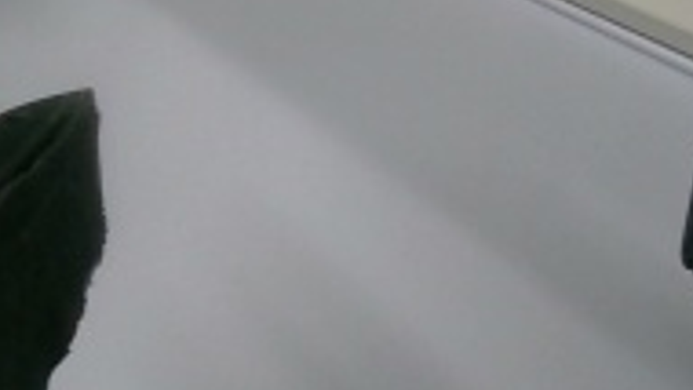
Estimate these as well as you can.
Relative to the camera, point (52,184) sits at a depth of 3.1 in.
The actual distance between point (52,184) and point (147,249) is close to 6.1 in.
Point (279,246) appears at a camera distance of 8.8 in.
The 3D distance between point (443,122) and point (279,246) comes to 2.4 in.
The range from the camera to point (406,231) is 8.6 in.
Along the camera's viewing axis, point (330,329) is 8.1 in out.
